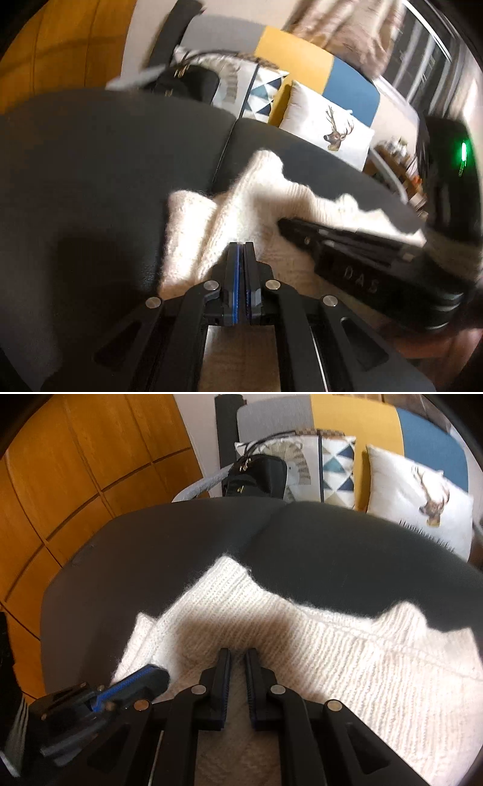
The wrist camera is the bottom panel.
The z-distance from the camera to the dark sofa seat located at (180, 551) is 10.5 inches.
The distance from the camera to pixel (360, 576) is 6.2 inches.
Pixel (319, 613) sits 5.2 inches from the camera.
